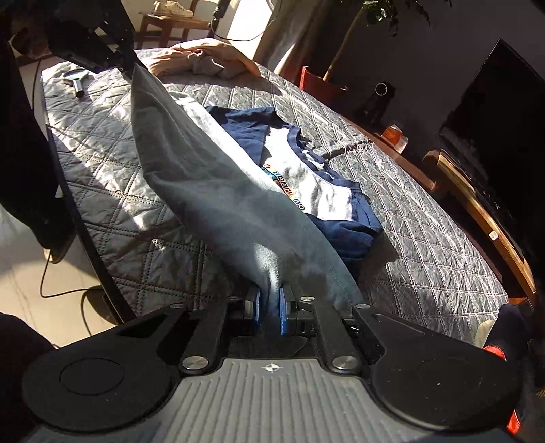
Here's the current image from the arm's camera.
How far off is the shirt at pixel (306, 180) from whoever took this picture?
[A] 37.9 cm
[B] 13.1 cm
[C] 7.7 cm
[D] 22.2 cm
A
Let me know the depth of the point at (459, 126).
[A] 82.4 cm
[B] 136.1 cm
A
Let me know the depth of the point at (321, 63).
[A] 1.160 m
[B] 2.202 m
A
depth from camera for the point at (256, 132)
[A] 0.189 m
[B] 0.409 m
B
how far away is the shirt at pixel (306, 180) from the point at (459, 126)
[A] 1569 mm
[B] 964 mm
B
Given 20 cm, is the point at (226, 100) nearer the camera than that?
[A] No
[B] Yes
A
